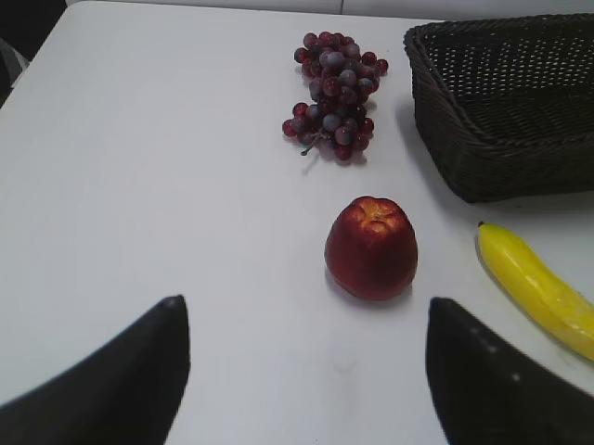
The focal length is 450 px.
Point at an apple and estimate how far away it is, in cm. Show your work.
Location: (371, 248)
Opposite edges: (365, 300), (378, 199)
Span in pixels = √((378 - 365)² + (300 - 199)²) = 102 px
Actual span ≈ 8.1 cm
Depth = focal length · actual span / span in pixels = 450 · 8.1 / 102 = 35.7 cm
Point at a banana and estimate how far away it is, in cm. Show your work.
Location: (538, 286)
Opposite edges: (522, 309), (554, 273)
Span in pixels = √((554 - 522)² + (309 - 273)²) = 48 px
Actual span ≈ 3.8 cm
Depth = focal length · actual span / span in pixels = 450 · 3.8 / 48 = 35.6 cm
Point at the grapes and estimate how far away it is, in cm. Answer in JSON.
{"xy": [336, 93], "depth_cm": 46.7}
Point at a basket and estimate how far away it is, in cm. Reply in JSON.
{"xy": [501, 103], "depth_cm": 54.3}
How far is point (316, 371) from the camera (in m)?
0.34
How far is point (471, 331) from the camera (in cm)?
9.7
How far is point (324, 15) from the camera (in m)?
0.69
